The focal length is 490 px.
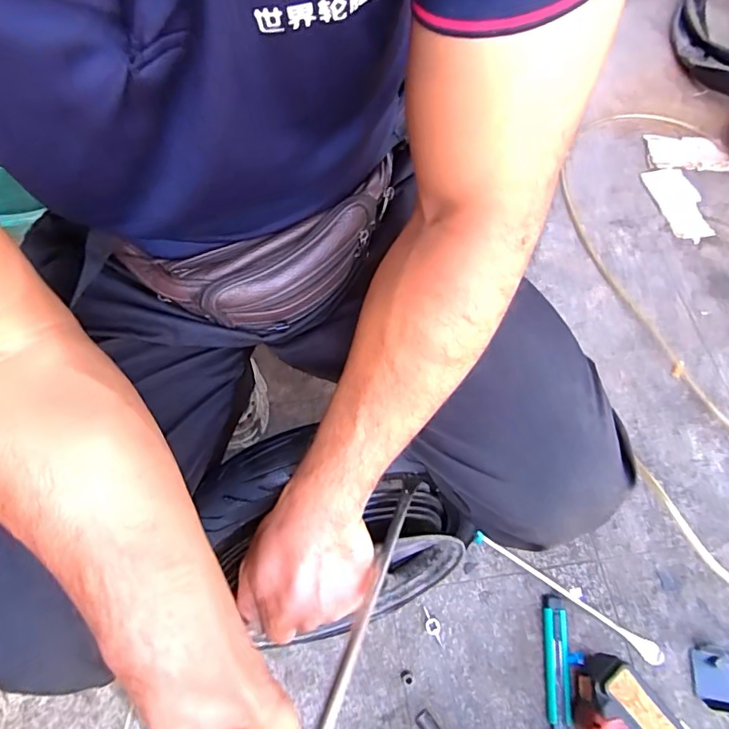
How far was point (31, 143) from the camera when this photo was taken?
7.96 inches

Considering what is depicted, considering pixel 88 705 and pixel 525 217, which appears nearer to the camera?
pixel 525 217

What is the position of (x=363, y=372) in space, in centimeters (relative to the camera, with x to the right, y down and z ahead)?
(-0.1, 0.6, 33.4)

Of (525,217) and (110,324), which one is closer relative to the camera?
(525,217)

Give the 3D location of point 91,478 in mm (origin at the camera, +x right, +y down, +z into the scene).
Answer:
(-147, 61, 264)

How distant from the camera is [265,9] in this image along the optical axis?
19.2 centimetres

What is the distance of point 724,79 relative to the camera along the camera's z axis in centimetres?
112.1

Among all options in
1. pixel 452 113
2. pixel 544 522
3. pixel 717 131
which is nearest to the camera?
pixel 452 113

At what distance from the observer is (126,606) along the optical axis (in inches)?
9.66

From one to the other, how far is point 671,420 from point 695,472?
84 millimetres

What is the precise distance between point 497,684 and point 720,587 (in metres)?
0.339

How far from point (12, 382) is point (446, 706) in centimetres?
61.2

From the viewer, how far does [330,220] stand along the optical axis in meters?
0.378

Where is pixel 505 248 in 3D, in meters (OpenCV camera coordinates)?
(0.079, -0.065, 0.275)

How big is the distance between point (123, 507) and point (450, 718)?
0.546 m

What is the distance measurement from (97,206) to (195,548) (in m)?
0.202

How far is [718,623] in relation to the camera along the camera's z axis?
0.654m

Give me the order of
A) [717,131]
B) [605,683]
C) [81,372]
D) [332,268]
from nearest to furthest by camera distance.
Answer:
[81,372], [332,268], [605,683], [717,131]

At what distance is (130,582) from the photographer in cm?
25.1

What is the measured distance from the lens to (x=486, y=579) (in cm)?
67.7

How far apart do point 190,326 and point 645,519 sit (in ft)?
2.235

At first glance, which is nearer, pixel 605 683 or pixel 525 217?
pixel 525 217

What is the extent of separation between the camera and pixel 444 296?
28.8 centimetres
